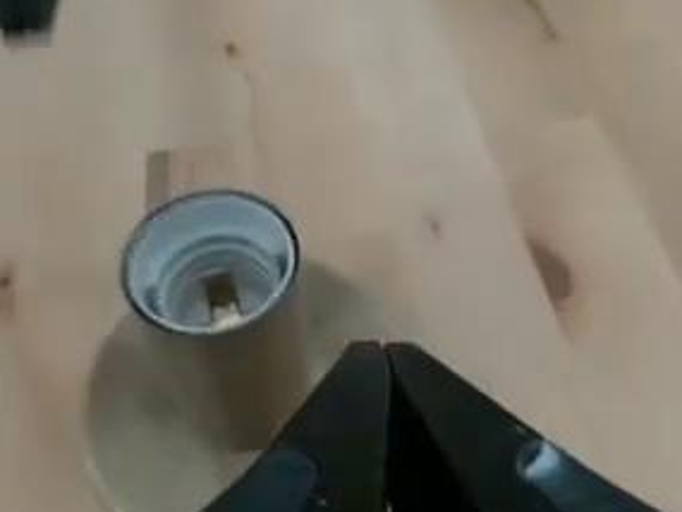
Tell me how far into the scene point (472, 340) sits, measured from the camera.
Its depth is about 0.243 metres.

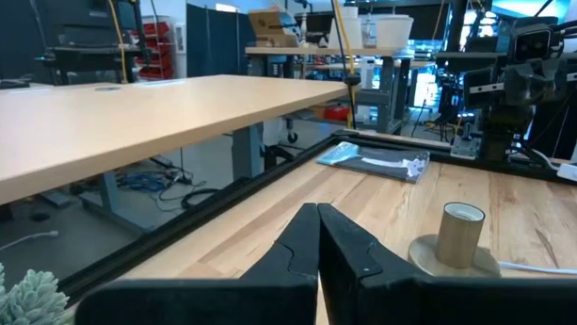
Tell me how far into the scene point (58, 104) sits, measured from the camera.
Its depth is about 0.761 metres.

